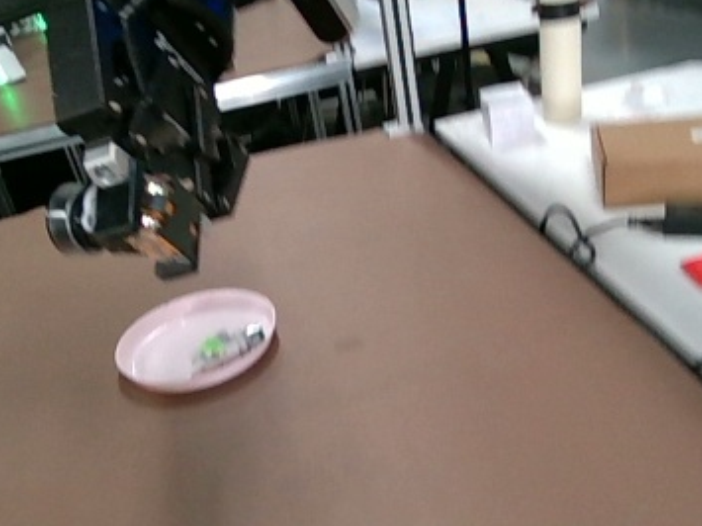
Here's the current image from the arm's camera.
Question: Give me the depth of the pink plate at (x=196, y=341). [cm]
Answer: ~88.1 cm.

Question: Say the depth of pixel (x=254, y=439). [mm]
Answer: ~719 mm.

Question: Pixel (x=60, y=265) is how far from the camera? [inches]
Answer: ~45.3 in.

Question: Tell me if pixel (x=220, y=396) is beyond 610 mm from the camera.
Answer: Yep.

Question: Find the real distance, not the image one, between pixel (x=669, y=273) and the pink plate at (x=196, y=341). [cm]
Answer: ~54.5 cm.

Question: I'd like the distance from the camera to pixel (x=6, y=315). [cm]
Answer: ~103.3 cm.

